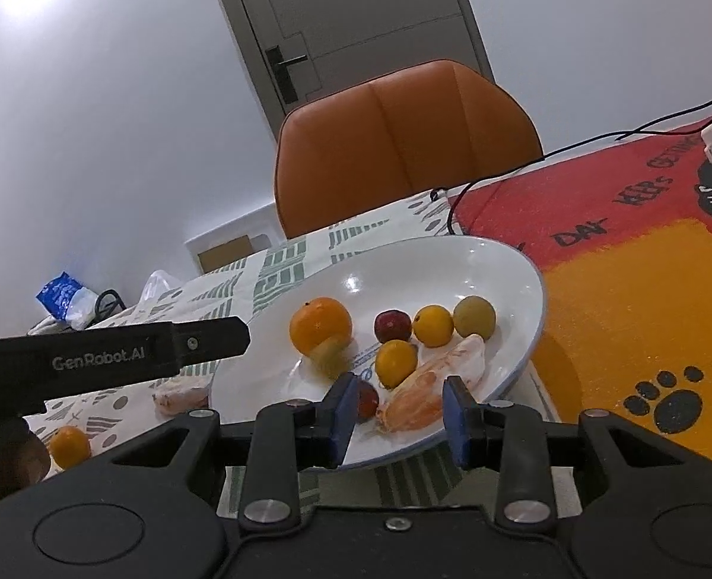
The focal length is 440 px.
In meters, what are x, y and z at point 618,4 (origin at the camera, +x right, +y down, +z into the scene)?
(0.515, -0.578, 0.637)

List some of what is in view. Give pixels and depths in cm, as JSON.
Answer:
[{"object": "white plate", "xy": [505, 266], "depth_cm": 26.1}, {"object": "red fruit", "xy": [392, 325], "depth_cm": 27.5}]

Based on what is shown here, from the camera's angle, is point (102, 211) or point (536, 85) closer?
point (536, 85)

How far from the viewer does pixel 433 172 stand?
0.798m

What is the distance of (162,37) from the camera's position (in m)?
1.456

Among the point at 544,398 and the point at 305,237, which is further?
the point at 305,237

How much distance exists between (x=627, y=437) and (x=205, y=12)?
6.146ft

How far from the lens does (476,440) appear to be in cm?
9.1

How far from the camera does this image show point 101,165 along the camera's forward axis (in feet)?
5.473

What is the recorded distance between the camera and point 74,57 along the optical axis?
1443 millimetres

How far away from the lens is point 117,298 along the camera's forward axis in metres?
1.905

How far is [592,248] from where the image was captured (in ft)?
1.017

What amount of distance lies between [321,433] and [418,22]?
5.759 feet

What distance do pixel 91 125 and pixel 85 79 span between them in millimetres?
210

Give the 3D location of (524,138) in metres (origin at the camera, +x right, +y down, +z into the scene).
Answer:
(0.293, -0.267, 0.709)

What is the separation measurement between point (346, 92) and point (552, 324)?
0.697 metres

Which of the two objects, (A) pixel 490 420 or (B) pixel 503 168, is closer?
(A) pixel 490 420

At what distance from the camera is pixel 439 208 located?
45.2cm
